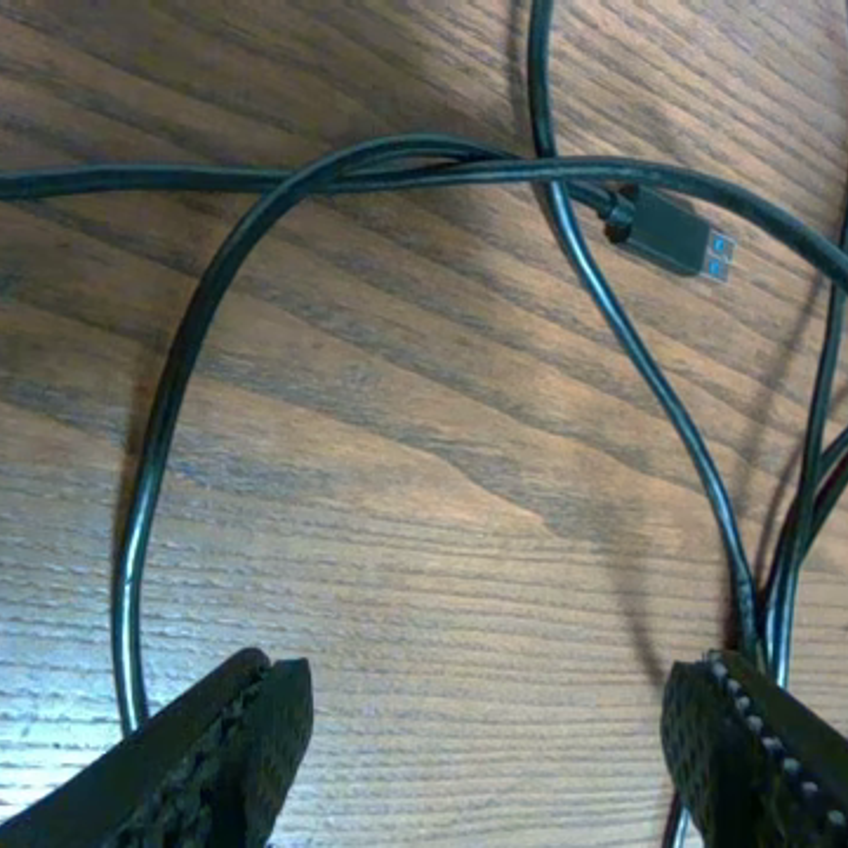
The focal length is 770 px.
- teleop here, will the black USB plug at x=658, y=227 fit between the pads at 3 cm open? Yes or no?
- Yes.
